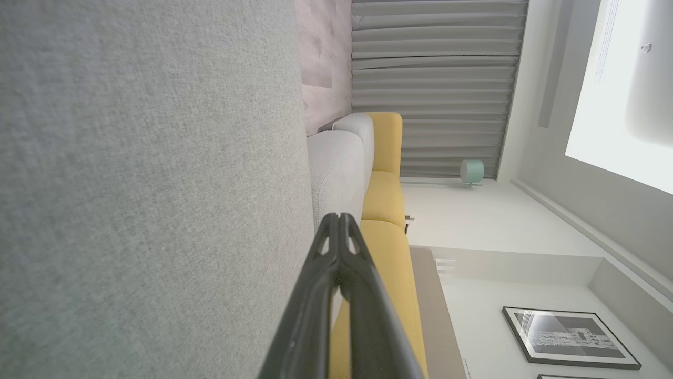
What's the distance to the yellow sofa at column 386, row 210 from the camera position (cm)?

Around 189.9 centimetres.

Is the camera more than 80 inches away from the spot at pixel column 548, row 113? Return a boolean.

True

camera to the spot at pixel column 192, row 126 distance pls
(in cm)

It's roughly 14.1 centimetres from the lens.

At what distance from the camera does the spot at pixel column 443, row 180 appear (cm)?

Somewhere near 359.4 centimetres.

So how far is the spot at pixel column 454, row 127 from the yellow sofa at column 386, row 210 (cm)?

It's about 222.2 centimetres.

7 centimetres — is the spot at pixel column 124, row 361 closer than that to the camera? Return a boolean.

False

